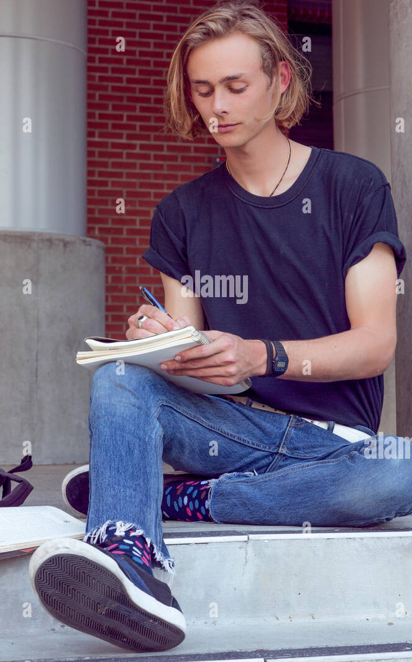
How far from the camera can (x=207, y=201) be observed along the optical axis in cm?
223

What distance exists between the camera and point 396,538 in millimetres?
1744

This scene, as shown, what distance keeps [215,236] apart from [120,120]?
5367mm

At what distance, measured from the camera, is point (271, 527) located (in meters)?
1.83

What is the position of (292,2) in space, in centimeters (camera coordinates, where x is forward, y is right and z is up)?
(792, 75, 285)

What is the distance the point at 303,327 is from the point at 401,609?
0.63 metres

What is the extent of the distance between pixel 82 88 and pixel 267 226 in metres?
3.42

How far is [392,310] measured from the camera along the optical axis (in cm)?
194

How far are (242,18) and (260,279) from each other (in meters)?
0.62

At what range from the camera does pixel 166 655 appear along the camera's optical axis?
141 centimetres

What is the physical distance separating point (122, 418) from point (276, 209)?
0.73 m

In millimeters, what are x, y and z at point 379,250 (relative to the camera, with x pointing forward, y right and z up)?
(1965, 374, 172)

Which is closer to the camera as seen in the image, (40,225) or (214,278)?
(214,278)

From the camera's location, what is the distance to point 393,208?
6.68ft

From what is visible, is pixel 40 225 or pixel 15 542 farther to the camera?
pixel 40 225

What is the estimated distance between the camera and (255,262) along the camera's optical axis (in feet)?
6.88

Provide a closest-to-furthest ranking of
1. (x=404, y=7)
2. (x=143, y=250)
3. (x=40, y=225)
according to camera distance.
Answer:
(x=404, y=7)
(x=40, y=225)
(x=143, y=250)

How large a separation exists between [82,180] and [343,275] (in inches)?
137

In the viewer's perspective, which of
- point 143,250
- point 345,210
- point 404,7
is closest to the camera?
point 345,210

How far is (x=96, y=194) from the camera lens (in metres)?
7.22

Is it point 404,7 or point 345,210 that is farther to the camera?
point 404,7

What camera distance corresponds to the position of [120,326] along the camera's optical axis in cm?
714

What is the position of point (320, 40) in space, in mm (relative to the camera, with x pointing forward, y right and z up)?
(8387, 1059, 2672)
